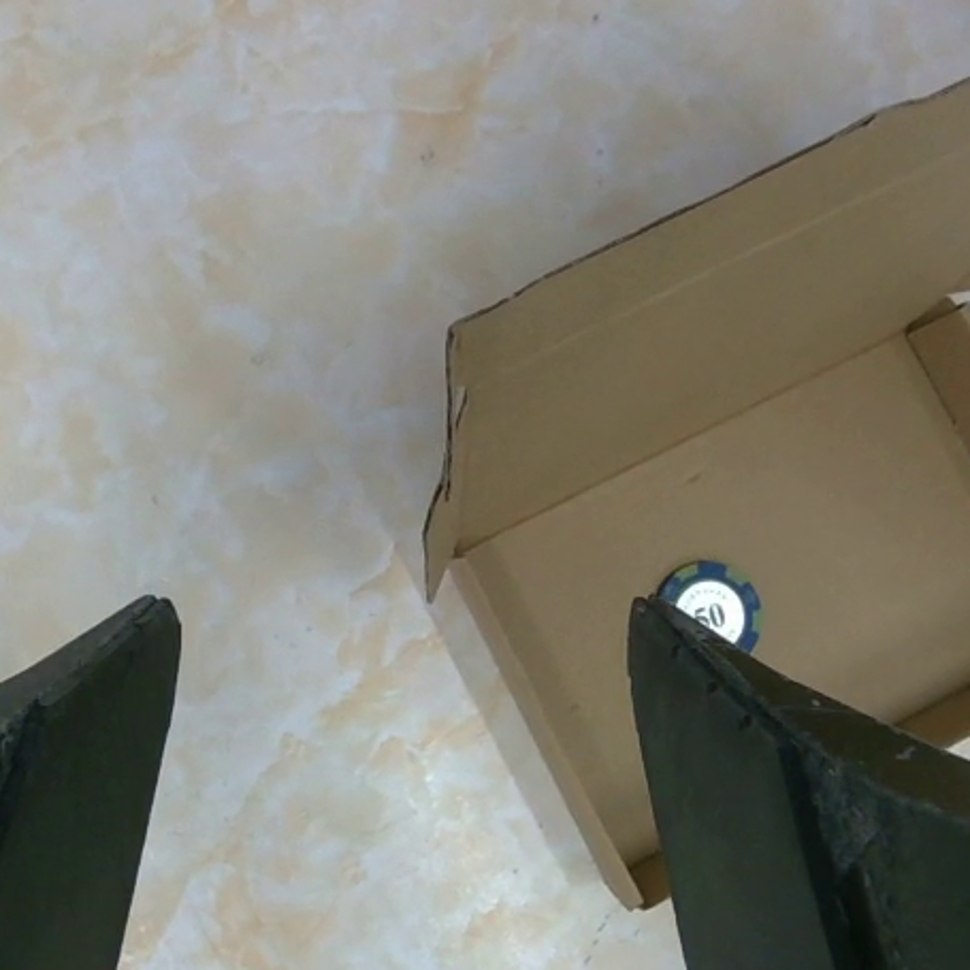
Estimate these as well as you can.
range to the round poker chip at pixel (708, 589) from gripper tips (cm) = 21.8
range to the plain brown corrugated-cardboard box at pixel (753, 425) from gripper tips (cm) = 24.1
